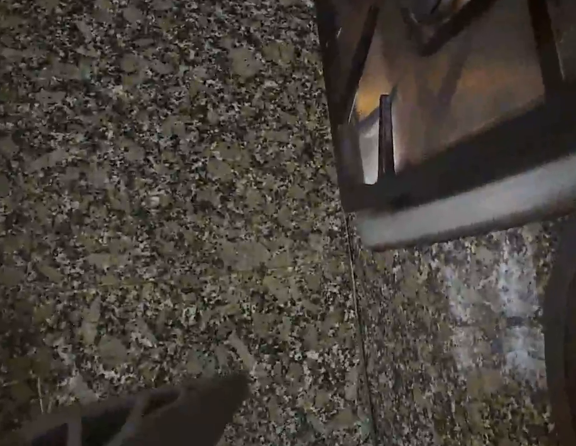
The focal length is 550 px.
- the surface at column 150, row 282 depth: 17.2 in
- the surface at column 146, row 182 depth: 17.8 in
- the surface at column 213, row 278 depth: 17.8 in
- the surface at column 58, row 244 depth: 16.7 in
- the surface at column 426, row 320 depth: 14.6 in
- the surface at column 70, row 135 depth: 17.3 in
